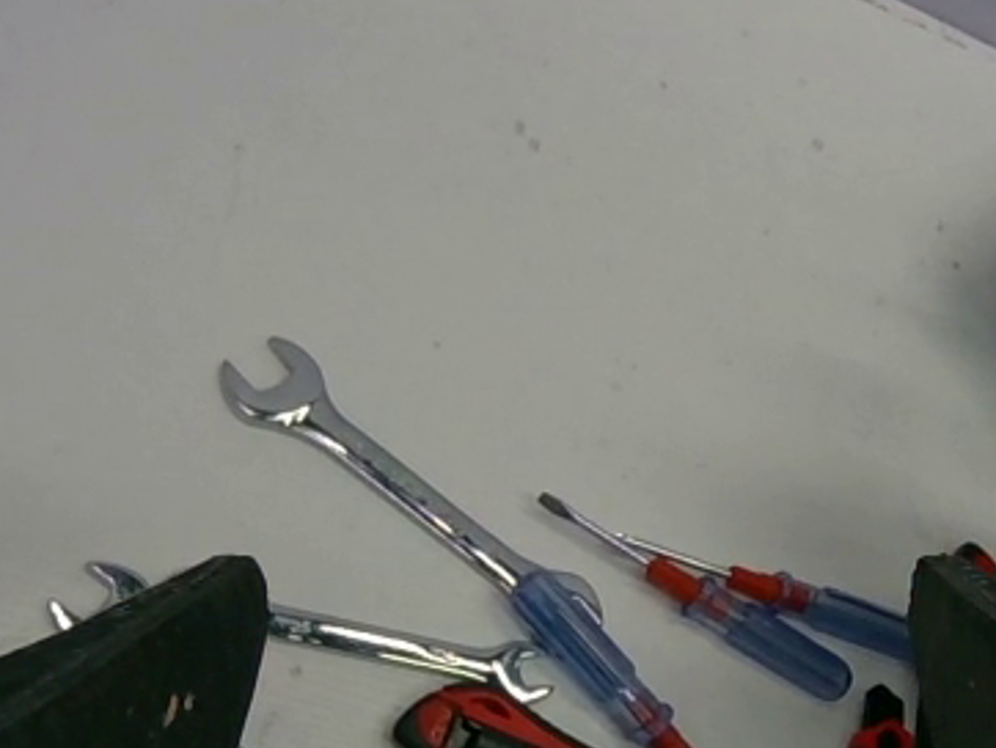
From the wrist camera, does the wrenches @ (386,460) show up left or right of the gripper? Tell me briefly.

The wrenches @ (386,460)? left.

How far past the fingertips, in the pointing direction, is the wrenches @ (386,460)? Tell me briefly.

Around 19.4 cm to go.

